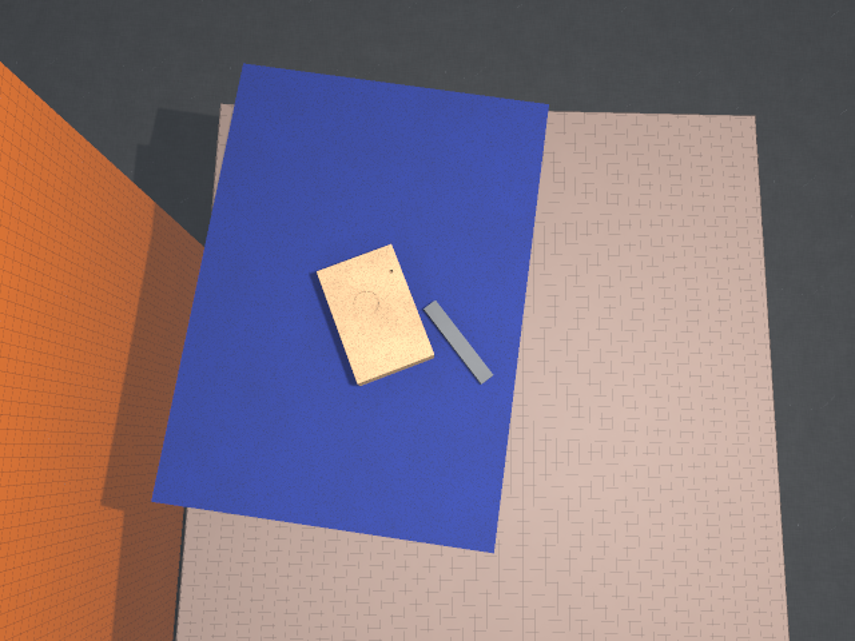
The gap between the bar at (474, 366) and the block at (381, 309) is 1.0 centimeters.
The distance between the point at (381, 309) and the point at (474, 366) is 14.6 centimeters.
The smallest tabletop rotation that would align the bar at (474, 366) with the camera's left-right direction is 53 deg.
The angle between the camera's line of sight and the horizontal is 80 deg.
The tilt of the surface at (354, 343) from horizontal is 0 deg.
